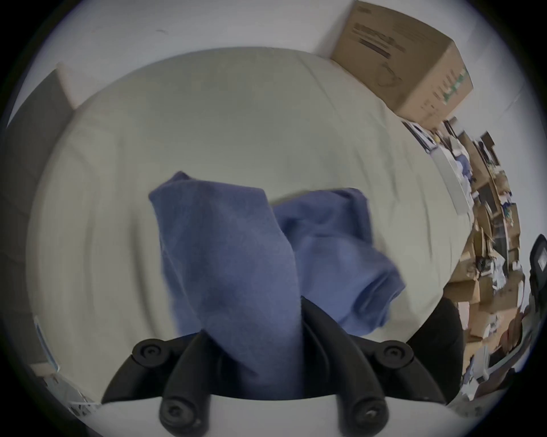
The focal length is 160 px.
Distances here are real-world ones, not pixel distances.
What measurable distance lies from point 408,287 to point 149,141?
1.745 ft

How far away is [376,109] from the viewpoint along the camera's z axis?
39.9cm

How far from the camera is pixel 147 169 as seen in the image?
0.633 feet

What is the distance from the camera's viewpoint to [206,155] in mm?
216

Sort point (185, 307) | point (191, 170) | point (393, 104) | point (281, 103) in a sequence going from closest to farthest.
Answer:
point (185, 307) < point (191, 170) < point (281, 103) < point (393, 104)

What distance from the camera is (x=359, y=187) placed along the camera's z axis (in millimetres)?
246

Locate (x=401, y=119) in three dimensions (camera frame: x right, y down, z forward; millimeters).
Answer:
(539, -419, 452)

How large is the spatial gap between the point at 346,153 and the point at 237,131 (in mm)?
200

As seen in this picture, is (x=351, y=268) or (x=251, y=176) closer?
(x=351, y=268)

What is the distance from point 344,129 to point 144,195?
0.393 metres

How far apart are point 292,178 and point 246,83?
1.000 ft

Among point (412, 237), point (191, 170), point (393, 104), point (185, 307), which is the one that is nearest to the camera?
point (185, 307)

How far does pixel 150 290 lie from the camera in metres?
0.146

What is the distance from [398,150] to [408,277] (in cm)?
32.6

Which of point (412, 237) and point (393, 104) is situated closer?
point (412, 237)

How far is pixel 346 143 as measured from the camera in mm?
281

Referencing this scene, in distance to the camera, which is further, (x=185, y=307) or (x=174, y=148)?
(x=174, y=148)

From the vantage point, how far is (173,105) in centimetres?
24.8

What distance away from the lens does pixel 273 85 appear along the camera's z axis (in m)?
0.320

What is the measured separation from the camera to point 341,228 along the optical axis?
200mm

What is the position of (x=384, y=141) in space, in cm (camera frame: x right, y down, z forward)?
(28.6, -20.1, 32.4)

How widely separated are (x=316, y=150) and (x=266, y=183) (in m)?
0.114

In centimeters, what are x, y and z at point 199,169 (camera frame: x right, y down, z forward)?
(-10.6, -7.1, 20.7)
